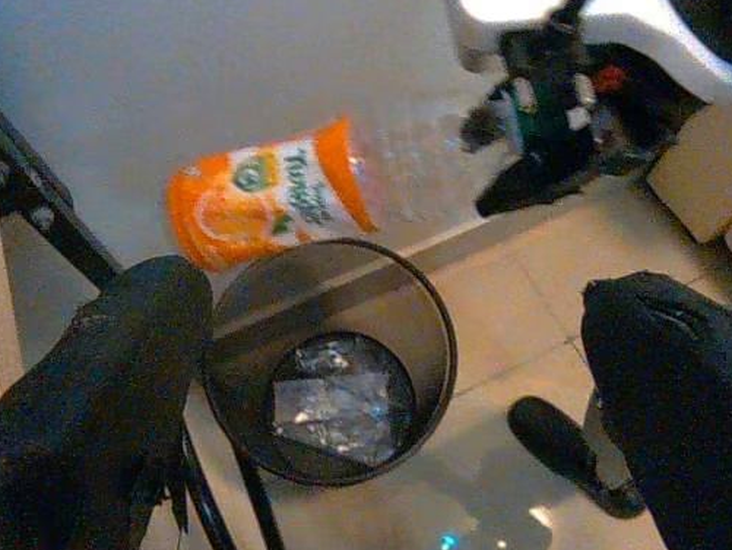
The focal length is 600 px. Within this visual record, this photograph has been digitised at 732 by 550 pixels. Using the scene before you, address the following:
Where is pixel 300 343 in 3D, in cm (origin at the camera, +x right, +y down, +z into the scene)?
(-8.9, 9.1, 80.8)

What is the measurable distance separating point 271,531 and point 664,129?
66.2 cm

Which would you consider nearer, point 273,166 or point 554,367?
point 273,166

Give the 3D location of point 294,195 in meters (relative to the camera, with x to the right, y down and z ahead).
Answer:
(-0.032, -0.036, 0.268)

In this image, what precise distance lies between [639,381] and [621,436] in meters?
0.010

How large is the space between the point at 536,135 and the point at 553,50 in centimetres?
3.3

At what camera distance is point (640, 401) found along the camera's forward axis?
3.41 inches

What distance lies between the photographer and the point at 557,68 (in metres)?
0.179

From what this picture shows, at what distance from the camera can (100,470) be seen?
0.210ft

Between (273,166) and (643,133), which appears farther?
(273,166)

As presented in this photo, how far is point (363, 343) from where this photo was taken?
80.8 cm

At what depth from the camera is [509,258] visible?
881mm

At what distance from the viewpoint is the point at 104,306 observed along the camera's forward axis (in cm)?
7.8

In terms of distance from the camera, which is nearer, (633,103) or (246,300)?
(633,103)

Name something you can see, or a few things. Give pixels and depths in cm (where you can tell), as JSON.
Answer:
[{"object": "bin", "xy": [422, 334]}, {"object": "bottle", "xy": [273, 201], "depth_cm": 27.0}]

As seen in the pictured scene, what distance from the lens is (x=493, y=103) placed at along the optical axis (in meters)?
0.211

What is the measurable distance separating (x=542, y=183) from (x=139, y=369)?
180mm

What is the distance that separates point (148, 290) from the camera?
0.082 metres
